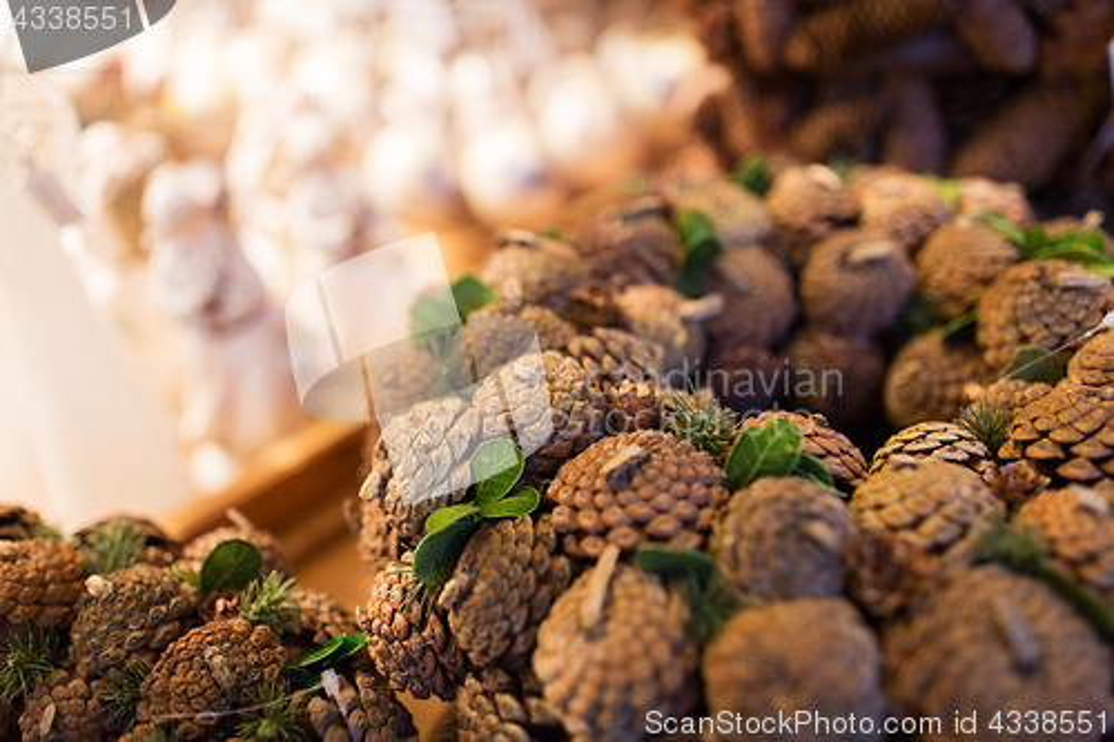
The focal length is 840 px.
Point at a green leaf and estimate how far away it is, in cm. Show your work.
Position in the image: (765, 453)
Endpoints: (727, 477), (798, 431)
Size in pixels = sqrt((798 - 727)^2 + (477 - 431)^2) = 85 px
Real size: about 1.9 cm
Depth = focal length * real size / size in pixels = 840 * 1.9 / 85 = 18.8 cm
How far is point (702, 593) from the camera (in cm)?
17.1
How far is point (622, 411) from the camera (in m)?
0.21
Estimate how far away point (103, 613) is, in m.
0.21
